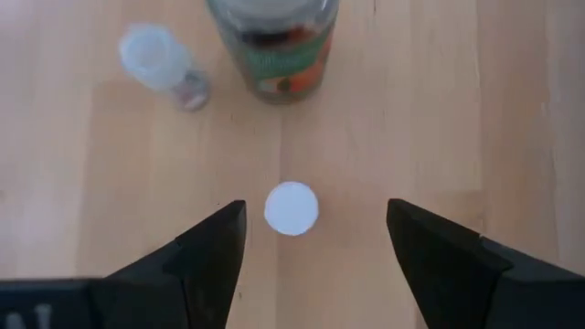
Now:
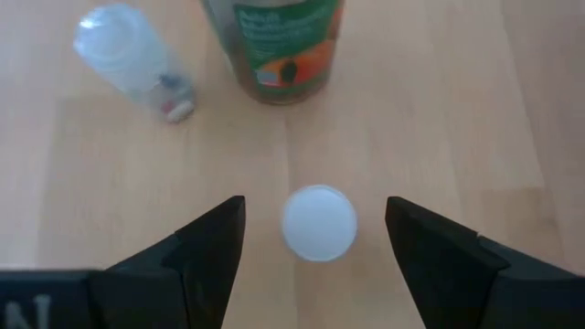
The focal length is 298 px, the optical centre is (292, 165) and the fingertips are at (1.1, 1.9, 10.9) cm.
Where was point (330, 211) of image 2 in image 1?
[300, 202]
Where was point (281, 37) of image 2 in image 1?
[279, 64]
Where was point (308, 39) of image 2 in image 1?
[300, 65]
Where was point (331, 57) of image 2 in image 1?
[322, 71]
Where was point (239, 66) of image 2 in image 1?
[246, 76]
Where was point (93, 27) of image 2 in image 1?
[135, 44]
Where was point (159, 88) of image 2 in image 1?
[180, 83]
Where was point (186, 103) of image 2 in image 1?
[201, 96]
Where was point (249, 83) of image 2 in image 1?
[254, 89]
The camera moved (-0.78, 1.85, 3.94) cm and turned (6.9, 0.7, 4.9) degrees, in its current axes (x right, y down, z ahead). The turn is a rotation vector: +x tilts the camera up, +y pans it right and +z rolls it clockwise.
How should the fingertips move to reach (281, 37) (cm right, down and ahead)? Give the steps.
In image 1: (279, 64)
Lens distortion: small
Corrected for the turn = (279, 64) rotated by (-6.9, -0.7, -4.9) degrees = (269, 104)
Shift in y = 104 - 37 = 67 px
Pixels from centre = 104 - 165 = -61 px
Depth = (focal length · move down - pixels from centre · move ahead) / shift = (298 · 1.85 - (-61) · 3.94) / 67 = (551.3 - (-240.34)) / 67 = 791.64 / 67 = 11.8 cm
Right of the camera = (x - centre x) · depth / focal length = (281 - 292) · 11.8 / 298 = -0.4 cm
Down from the camera = (y - centre y) · depth / focal length = (37 - 165) · 11.8 / 298 = -5.1 cm
From the fingertips = (right, down, depth) - fingertips = (-0.4, -5.1, 11.8) - (1.1, 1.9, 10.9) = (-1.5, -7.0, 0.9) cm
If I closed now, would that point be between the fingertips? no
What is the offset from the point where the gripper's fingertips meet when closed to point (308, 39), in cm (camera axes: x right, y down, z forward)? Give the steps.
In image 1: (300, 65)
Lens distortion: small
Corrected for the turn = (300, 65) rotated by (-6.9, -0.7, -4.9) degrees = (289, 103)
Shift in y = 103 - 39 = 64 px
Pixels from centre = 103 - 165 = -62 px
Depth = (focal length · move down - pixels from centre · move ahead) / shift = (298 · 1.85 - (-62) · 3.94) / 64 = (551.3 - (-244.28)) / 64 = 795.58 / 64 = 12.4 cm
Right of the camera = (x - centre x) · depth / focal length = (308 - 292) · 12.4 / 298 = 0.7 cm
Down from the camera = (y - centre y) · depth / focal length = (39 - 165) · 12.4 / 298 = -5.2 cm
From the fingertips = (right, down, depth) - fingertips = (0.7, -5.2, 12.4) - (1.1, 1.9, 10.9) = (-0.4, -7.1, 1.5) cm
If I closed now, would that point be between the fingertips? no
